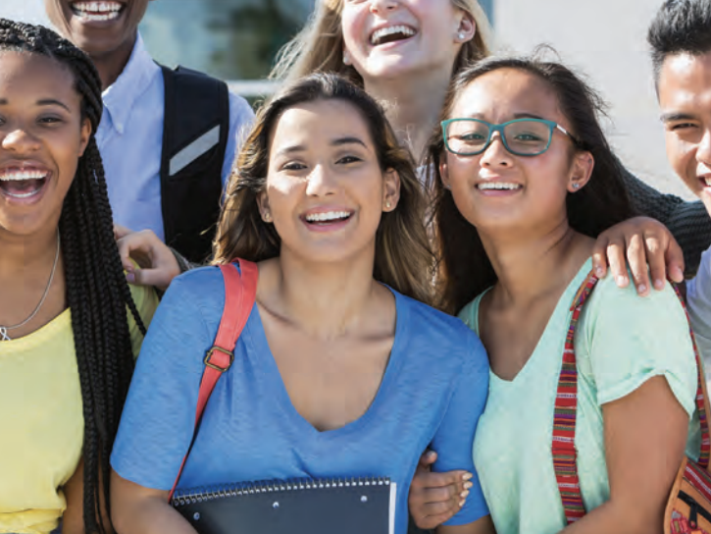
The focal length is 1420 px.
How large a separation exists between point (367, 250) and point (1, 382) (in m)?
0.98

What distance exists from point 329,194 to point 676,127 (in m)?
0.86

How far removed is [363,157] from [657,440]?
987mm

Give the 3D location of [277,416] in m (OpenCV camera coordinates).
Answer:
(-0.19, 0.36, 3.36)

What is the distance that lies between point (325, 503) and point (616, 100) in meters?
12.2

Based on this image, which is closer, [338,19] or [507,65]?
[507,65]

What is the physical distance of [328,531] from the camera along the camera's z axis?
325 cm

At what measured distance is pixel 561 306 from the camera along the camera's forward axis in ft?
11.5

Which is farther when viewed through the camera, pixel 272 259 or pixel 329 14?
pixel 329 14

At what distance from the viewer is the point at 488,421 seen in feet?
11.5

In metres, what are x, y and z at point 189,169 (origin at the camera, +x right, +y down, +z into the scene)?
(-0.52, -0.31, 4.42)

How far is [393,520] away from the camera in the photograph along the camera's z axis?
3.30 meters

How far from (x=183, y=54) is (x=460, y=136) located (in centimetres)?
1243

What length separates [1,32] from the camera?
3.52 metres

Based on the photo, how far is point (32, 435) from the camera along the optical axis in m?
3.24

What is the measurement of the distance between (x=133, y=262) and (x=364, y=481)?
949 mm

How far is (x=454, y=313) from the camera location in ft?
13.0

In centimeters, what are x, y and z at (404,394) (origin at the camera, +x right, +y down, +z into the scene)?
(12, 31, 346)

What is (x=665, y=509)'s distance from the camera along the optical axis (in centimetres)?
333

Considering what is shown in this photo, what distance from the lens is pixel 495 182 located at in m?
3.63

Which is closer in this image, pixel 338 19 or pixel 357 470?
pixel 357 470
